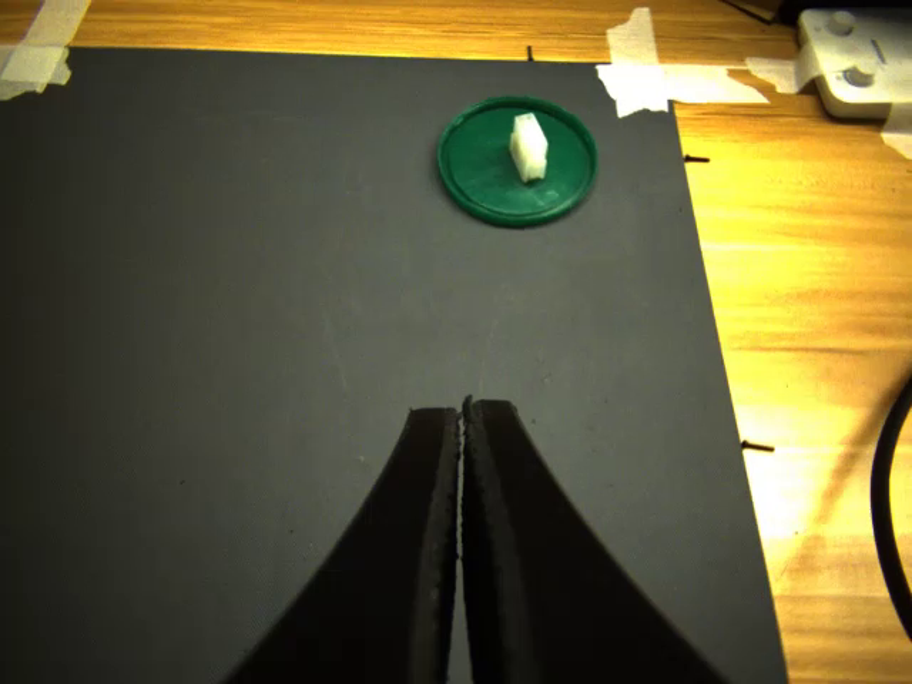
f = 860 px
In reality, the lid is 74 mm wide.
